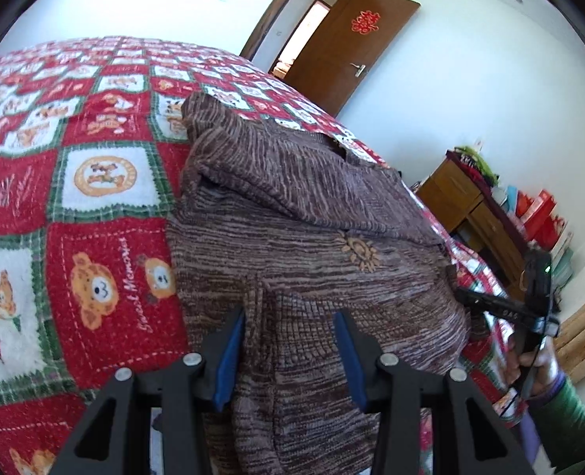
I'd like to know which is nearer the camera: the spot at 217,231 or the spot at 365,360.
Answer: the spot at 365,360
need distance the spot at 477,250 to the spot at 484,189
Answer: 18.3in
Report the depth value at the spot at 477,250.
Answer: 49.4in
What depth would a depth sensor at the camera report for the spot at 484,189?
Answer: 39.8in
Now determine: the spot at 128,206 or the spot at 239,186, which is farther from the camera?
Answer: the spot at 239,186
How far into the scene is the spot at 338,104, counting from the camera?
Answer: 82.8in
